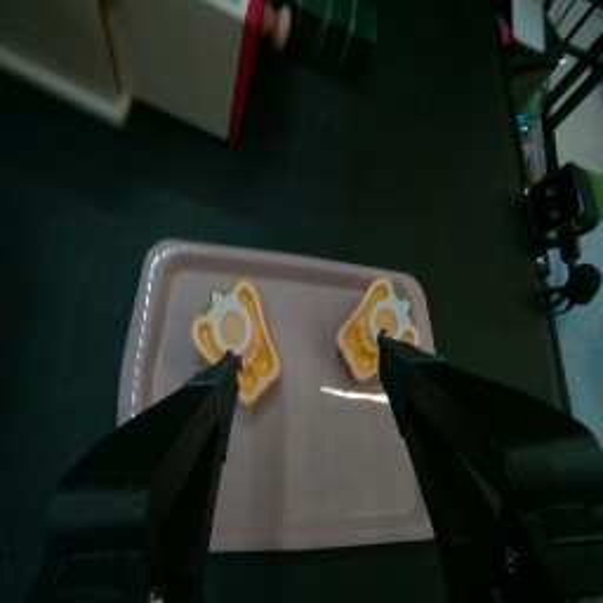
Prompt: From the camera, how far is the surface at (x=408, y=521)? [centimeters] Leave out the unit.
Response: 25

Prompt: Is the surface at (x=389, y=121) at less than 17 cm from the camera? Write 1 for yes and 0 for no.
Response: 0

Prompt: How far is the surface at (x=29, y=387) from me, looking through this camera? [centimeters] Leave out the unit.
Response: 22

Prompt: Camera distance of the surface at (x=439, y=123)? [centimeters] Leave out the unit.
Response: 36

